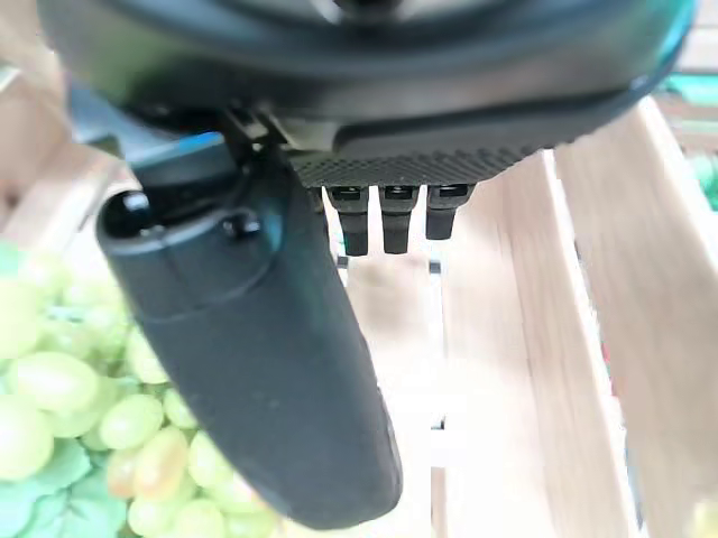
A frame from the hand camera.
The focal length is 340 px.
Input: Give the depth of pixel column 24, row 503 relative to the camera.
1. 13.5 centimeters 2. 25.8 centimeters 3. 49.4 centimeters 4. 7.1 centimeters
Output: 1
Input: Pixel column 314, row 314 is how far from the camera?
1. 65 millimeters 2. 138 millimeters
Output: 1
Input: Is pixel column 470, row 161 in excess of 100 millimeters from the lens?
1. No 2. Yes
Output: 1
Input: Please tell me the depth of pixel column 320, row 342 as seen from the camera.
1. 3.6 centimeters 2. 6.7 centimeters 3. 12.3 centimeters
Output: 2
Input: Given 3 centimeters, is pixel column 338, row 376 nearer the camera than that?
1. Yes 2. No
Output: 2
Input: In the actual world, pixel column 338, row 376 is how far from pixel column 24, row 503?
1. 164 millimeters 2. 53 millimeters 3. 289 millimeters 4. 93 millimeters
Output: 1
